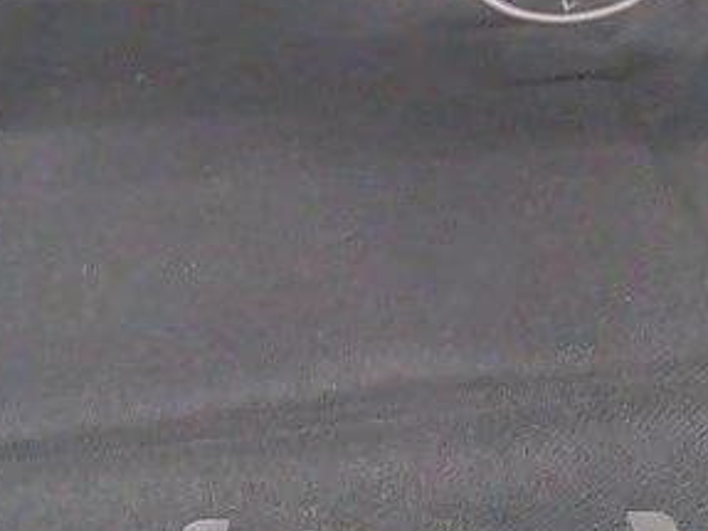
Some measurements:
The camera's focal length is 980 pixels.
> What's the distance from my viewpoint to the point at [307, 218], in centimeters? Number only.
29
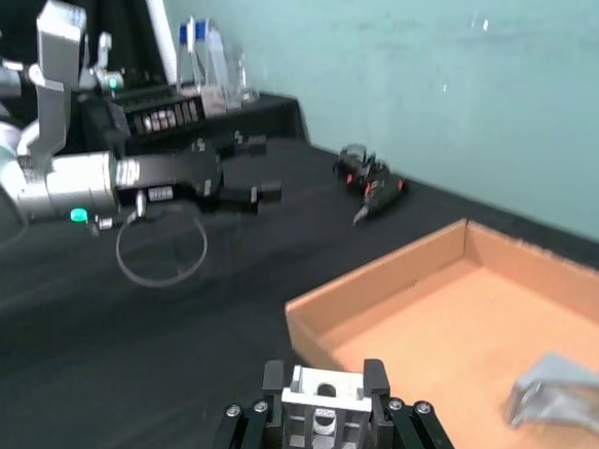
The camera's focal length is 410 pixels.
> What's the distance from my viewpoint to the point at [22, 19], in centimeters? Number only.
187
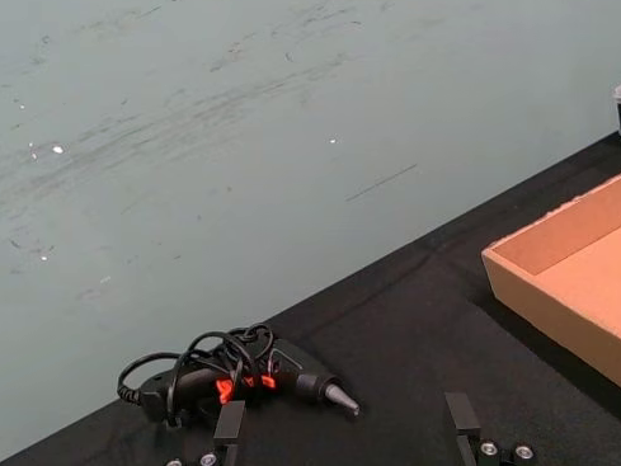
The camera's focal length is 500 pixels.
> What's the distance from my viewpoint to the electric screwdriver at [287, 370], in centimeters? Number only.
34
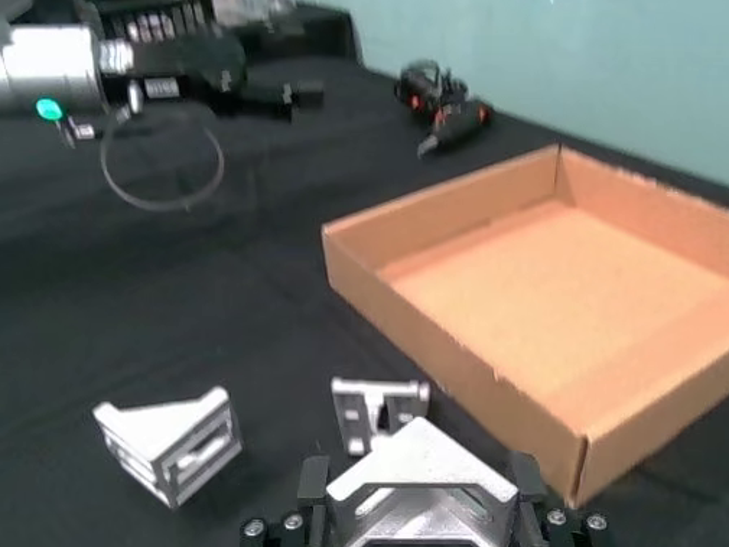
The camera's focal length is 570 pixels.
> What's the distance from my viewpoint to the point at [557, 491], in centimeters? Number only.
22
